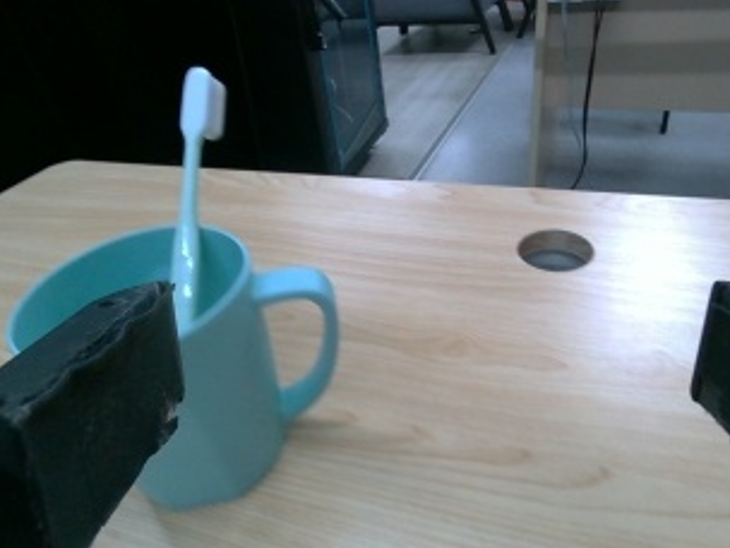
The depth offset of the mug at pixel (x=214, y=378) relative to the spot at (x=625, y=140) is -1682 millimeters.
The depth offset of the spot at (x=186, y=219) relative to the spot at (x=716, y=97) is -944 millimeters.
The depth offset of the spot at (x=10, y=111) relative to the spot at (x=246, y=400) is 921 millimeters.
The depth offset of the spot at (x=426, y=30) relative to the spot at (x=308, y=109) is 2117 millimeters.
